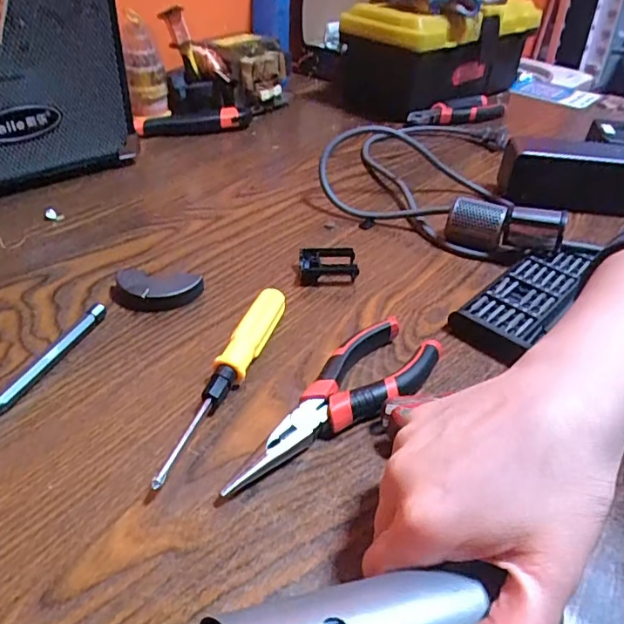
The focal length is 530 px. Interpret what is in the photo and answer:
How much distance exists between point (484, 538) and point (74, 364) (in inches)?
9.84

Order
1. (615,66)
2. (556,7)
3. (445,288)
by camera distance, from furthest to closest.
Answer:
(615,66) → (556,7) → (445,288)

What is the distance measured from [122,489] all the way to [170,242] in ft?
0.725

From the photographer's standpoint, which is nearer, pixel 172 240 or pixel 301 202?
pixel 172 240

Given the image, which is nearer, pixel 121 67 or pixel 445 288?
pixel 445 288

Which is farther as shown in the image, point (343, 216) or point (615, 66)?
point (615, 66)

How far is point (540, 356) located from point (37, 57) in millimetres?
450

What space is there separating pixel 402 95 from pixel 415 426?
584 millimetres

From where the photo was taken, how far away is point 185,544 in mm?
241

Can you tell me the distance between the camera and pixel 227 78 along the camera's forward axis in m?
0.644

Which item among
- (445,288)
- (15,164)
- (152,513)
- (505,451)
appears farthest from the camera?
(15,164)

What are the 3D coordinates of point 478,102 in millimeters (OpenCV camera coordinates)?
(214, -269, 680)

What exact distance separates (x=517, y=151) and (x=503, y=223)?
0.325 ft

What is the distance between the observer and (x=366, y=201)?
502 millimetres

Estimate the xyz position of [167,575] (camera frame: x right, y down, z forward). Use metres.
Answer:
(-0.062, 0.114, 0.230)

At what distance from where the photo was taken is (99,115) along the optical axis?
0.497 m

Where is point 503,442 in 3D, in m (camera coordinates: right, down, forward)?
(0.070, 0.048, 0.195)

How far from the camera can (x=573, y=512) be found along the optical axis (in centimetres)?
18.3

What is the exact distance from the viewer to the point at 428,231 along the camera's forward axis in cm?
46.8

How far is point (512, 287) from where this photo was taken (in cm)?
38.9

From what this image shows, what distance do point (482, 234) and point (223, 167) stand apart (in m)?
0.264

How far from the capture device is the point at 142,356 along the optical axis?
33.1cm

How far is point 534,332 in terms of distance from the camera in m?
0.353
